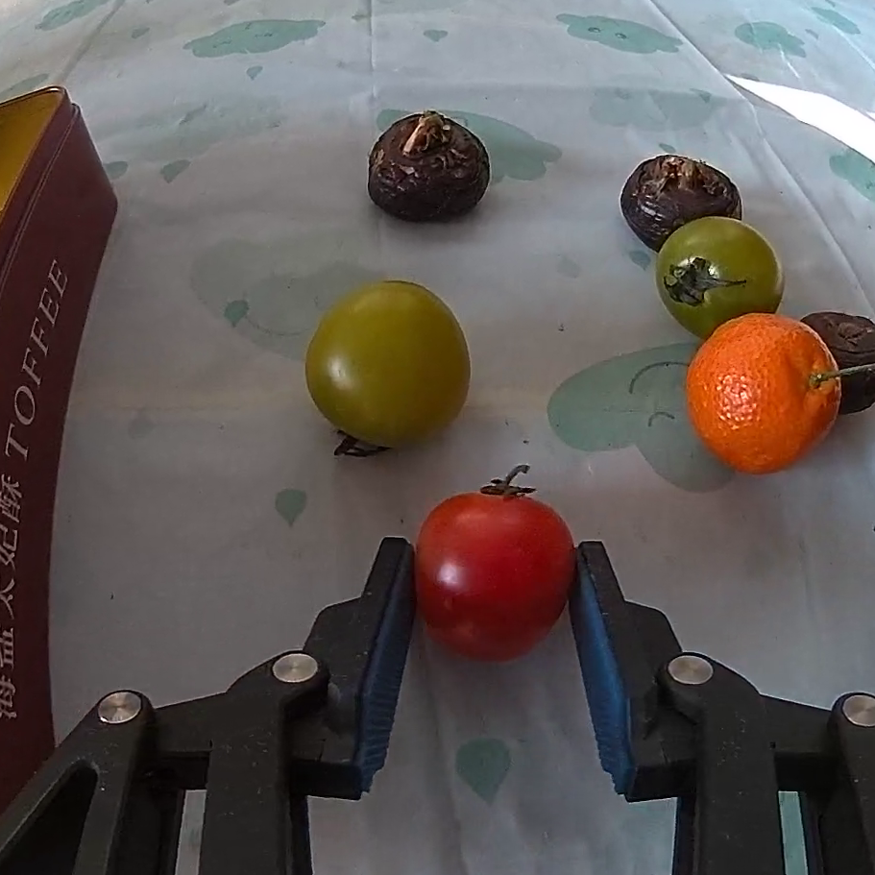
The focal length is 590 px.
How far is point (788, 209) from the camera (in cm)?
20.4
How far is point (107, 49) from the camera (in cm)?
23.3
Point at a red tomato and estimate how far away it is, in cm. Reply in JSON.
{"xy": [495, 586], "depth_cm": 10.2}
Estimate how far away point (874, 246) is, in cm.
20.2
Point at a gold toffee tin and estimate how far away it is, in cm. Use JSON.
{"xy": [8, 368], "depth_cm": 10.6}
